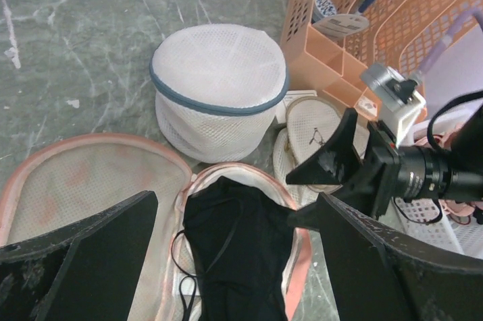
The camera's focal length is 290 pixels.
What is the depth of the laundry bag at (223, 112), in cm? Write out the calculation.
True size: about 17.4 cm
Edges: (211, 24), (231, 160)
Apparent size = sqrt((231 - 211)^2 + (160 - 24)^2) = 137 px
Depth = focal length * true size / apparent size = 290 * 17.4 / 137 = 36.8 cm
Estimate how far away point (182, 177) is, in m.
0.367
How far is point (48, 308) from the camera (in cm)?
7.0
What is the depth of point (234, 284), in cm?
33.3
